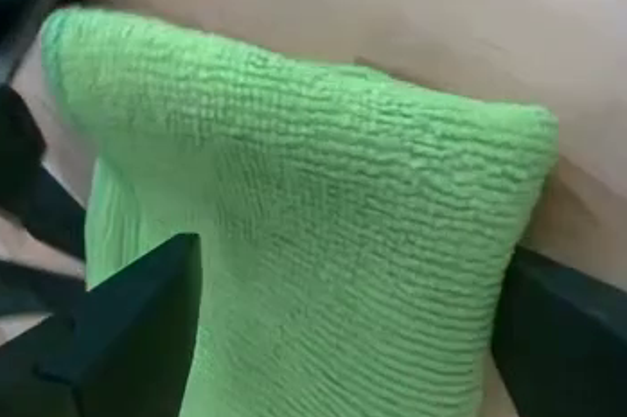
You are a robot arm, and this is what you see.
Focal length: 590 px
Before approaching the green towel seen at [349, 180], the arm must first move 0.1 cm to the left and 1.6 cm up.
